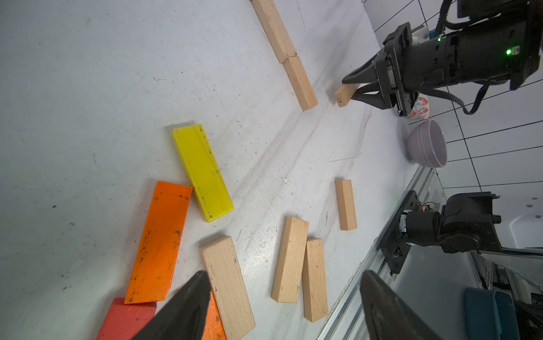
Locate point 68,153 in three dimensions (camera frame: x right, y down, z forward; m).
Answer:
(-0.162, -0.012, 0.145)

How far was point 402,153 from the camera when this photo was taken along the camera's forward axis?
48.6 centimetres

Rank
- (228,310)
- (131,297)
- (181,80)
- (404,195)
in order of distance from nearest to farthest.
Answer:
(131,297), (228,310), (181,80), (404,195)

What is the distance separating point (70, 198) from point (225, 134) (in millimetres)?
135

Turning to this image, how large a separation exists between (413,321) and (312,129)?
0.266 metres

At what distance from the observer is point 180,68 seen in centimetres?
20.3

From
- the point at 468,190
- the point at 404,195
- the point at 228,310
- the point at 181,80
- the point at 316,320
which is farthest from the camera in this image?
the point at 468,190

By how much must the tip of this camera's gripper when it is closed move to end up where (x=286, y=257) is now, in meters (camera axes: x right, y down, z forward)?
(0.007, 0.045, 0.131)

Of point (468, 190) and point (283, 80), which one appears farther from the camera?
point (468, 190)

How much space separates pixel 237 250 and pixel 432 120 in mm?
543

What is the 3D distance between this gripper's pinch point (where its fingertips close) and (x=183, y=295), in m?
0.044

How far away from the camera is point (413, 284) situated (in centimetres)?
40.8

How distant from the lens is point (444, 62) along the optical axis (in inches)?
8.72

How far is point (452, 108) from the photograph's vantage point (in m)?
0.518

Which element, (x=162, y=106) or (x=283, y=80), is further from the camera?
(x=283, y=80)

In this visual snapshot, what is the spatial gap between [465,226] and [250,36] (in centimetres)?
43.4

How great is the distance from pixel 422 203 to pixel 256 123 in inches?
19.96

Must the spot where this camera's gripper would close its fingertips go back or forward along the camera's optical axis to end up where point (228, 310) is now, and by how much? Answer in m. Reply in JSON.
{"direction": "forward", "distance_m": 0.084}

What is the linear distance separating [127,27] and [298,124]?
0.214m

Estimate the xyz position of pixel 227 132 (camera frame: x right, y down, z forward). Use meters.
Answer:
(-0.061, -0.041, 0.222)

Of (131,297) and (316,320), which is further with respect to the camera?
(316,320)

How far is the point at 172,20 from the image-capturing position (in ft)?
0.675

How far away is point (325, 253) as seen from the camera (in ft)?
0.925

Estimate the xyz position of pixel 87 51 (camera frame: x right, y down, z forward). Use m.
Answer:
(-0.163, -0.094, 0.161)

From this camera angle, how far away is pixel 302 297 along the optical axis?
0.246 metres

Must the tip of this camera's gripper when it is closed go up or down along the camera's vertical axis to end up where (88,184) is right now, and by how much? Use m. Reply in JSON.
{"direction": "up", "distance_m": 0.040}

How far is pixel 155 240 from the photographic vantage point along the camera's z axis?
15.6cm
